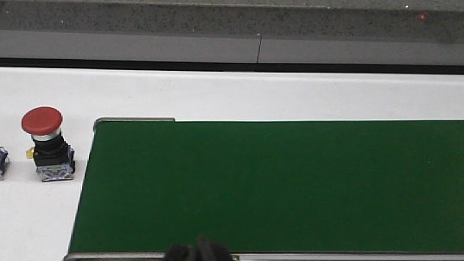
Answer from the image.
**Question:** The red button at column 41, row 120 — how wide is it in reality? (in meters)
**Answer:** 0.037

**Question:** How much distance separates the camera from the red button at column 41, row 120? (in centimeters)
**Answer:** 41.1

